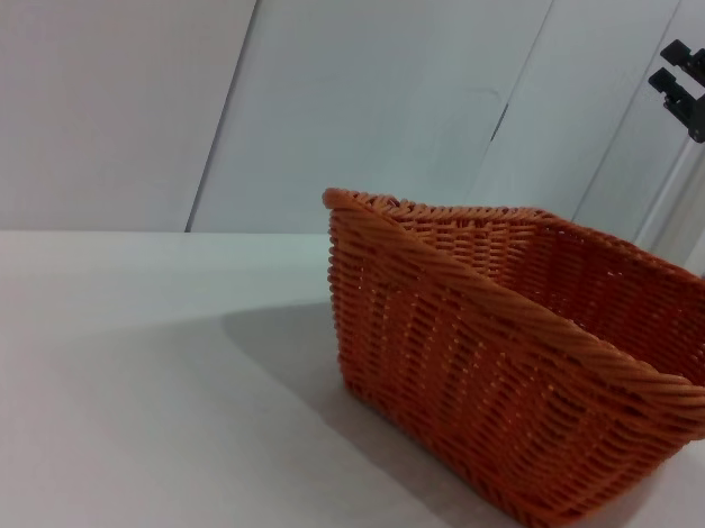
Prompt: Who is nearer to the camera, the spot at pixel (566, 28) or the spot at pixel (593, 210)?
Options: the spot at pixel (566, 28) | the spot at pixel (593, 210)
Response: the spot at pixel (566, 28)

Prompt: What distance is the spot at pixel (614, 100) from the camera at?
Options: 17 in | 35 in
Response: 35 in

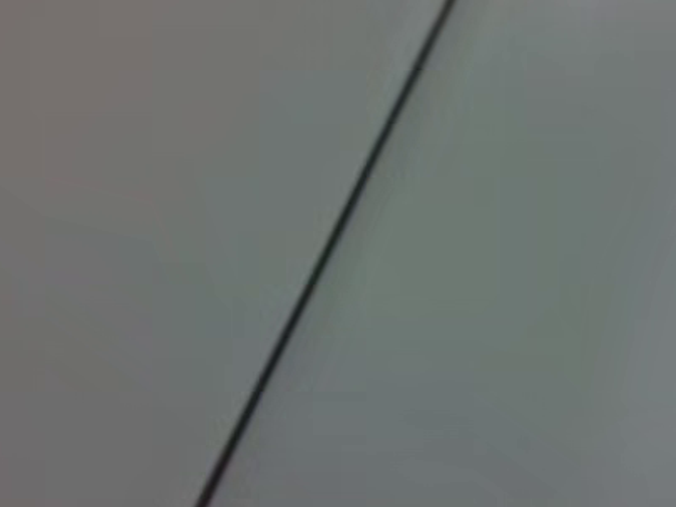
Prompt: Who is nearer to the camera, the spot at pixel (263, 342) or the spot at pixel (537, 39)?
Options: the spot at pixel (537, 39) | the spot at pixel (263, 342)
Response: the spot at pixel (263, 342)

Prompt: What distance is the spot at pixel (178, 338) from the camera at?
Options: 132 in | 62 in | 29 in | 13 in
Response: 13 in

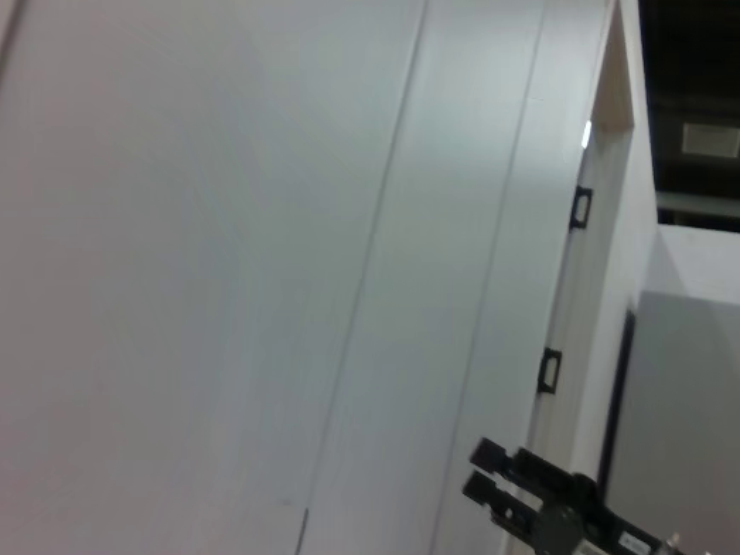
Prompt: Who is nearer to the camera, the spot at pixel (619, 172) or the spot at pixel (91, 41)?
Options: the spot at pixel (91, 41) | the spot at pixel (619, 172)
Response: the spot at pixel (91, 41)

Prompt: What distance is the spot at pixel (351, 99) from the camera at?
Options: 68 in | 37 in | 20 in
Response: 20 in

